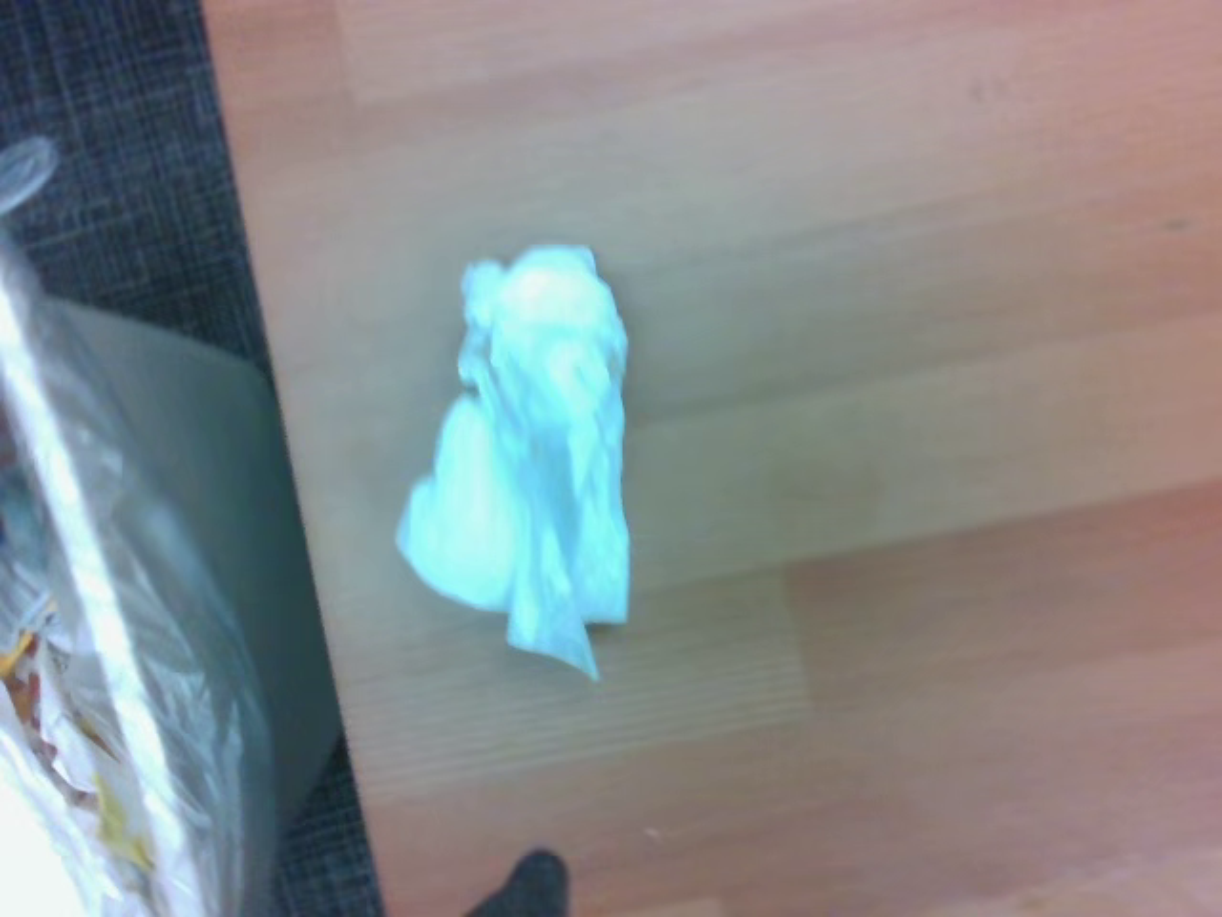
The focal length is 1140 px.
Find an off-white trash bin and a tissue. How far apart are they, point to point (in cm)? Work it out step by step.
Off-white trash bin: at (210, 574), depth ≈ 46.8 cm
Tissue: at (526, 453), depth ≈ 29.3 cm
Difference in the image plane ≈ 15.1 cm
Depth difference = 46.8 − 29.3 = 17.5 cm
Distance = √(difference in the image plane² + depth difference²) = √(15.1² + 17.5²) = 23.1 cm
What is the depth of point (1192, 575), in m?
0.329
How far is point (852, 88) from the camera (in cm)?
32.6
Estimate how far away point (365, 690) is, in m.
0.326
